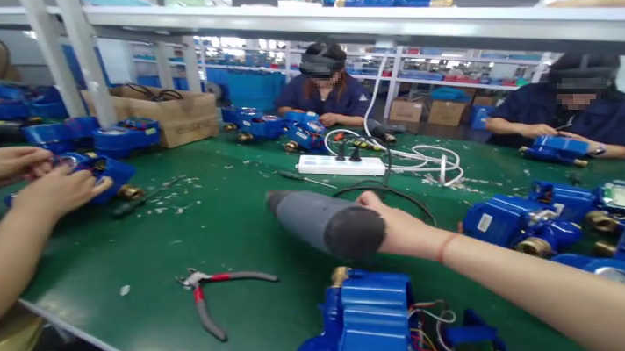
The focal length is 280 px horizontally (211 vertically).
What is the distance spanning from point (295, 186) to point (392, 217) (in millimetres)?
384

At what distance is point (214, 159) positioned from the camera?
827mm

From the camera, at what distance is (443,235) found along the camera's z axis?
29.4 centimetres

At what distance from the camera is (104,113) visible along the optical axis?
800mm

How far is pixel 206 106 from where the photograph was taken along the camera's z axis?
967 mm

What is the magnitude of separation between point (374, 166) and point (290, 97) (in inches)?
33.98

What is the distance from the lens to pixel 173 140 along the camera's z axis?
2.917ft

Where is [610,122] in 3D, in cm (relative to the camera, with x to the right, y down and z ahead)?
(109.5, -25.7, 93.8)

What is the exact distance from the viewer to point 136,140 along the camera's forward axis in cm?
79.7

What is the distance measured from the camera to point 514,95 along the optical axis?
1.257 meters

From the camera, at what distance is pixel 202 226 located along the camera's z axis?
1.695 feet

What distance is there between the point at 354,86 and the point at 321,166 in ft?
2.689

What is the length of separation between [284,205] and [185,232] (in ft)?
0.735

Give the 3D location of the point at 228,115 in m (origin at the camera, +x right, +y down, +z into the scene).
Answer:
(-0.325, -0.310, 1.087)

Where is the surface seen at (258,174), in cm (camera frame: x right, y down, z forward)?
(-13.7, -0.5, 73.3)

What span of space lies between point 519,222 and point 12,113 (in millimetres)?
1566

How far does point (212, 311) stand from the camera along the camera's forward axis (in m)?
0.354
